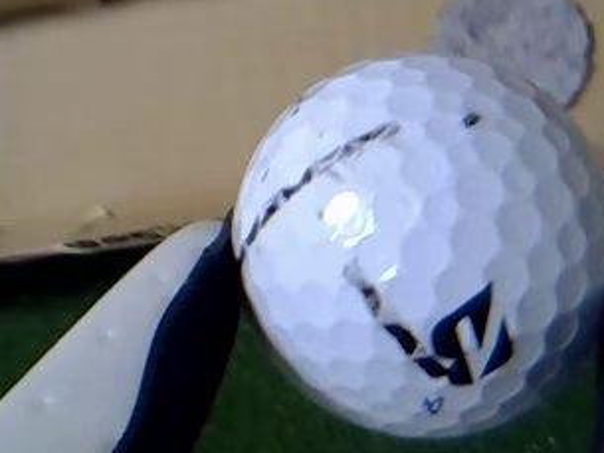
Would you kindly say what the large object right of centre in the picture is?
It is a white golf ball with dark markings.
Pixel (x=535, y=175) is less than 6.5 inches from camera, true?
Yes
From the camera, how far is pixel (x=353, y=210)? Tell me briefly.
About 3.5 inches.
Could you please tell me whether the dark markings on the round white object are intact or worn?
Partly worn away.
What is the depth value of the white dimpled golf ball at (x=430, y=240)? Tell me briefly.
Approximately 3.4 inches.
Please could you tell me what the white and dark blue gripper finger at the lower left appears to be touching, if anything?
It appears to be touching the left side of the white golf ball.
